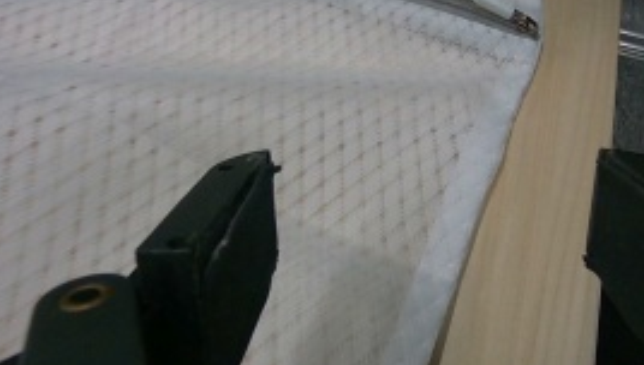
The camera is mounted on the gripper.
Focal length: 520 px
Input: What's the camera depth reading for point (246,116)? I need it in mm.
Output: 187 mm
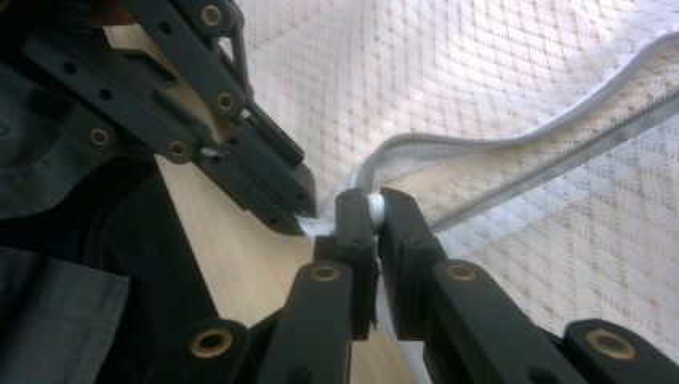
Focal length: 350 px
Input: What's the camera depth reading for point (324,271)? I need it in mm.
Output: 70 mm
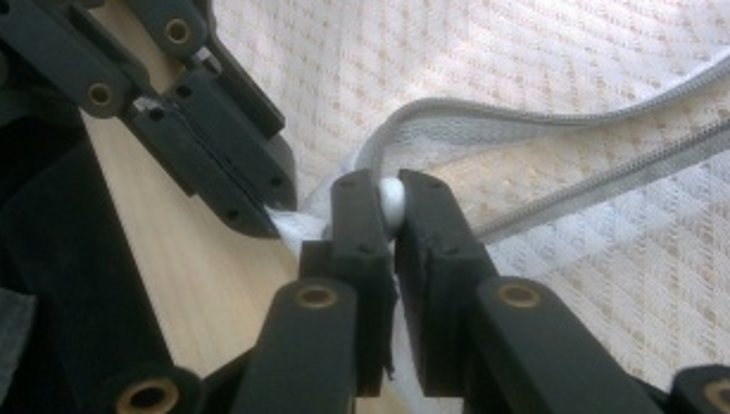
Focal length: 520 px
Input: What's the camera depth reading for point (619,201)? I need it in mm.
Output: 130 mm
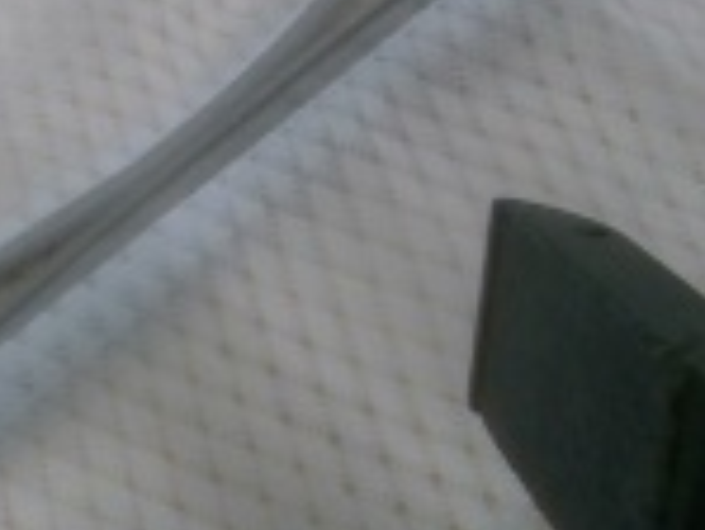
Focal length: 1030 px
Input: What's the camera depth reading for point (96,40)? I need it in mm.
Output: 182 mm
